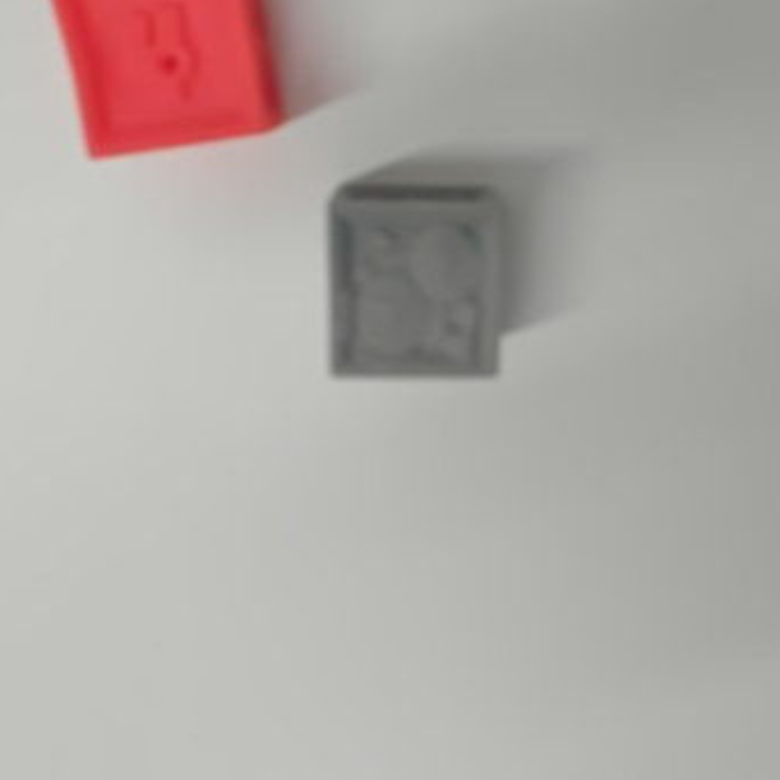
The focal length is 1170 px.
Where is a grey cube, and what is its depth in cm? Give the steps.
Position in the image: (416, 248)
Endpoints: (331, 280), (501, 280)
Size in pixels = 501 − 331 = 170 px
True size ≈ 5.2 cm
Distance = focal length × true size ÷ size in pixels = 1170 × 5.2 ÷ 170 = 35.8 cm
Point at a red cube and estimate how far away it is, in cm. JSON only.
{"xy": [165, 24], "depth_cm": 34.1}
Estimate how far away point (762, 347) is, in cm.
41.4
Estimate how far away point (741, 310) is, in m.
0.410
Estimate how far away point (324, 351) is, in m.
0.417
